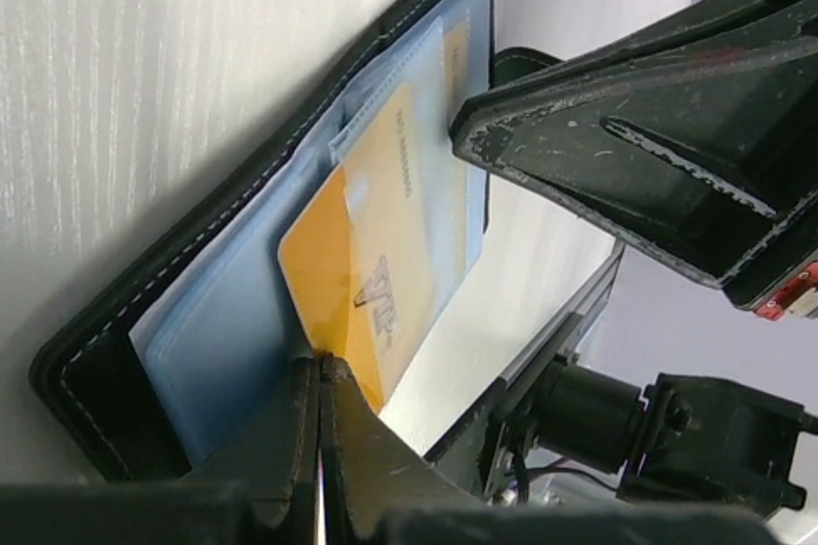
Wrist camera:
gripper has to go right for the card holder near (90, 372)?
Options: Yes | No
No
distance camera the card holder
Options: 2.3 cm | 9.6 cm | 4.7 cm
9.6 cm
